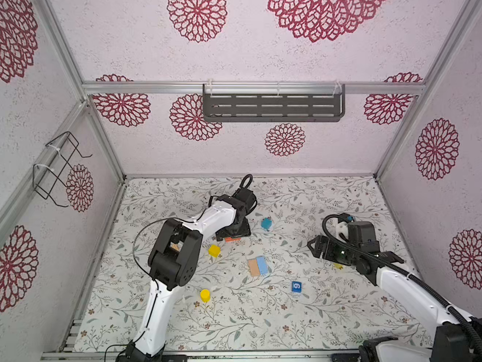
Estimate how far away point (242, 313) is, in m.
0.86
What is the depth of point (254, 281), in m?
0.93
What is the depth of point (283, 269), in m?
0.95
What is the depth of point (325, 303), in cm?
87.9
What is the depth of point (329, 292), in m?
0.90
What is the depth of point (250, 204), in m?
0.87
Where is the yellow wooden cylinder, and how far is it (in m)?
(205, 295), 0.868 m
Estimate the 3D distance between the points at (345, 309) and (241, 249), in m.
0.40
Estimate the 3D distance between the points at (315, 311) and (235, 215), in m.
0.41
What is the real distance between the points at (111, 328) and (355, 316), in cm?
74.9
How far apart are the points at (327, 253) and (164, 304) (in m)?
0.46
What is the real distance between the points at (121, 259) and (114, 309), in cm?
17.6
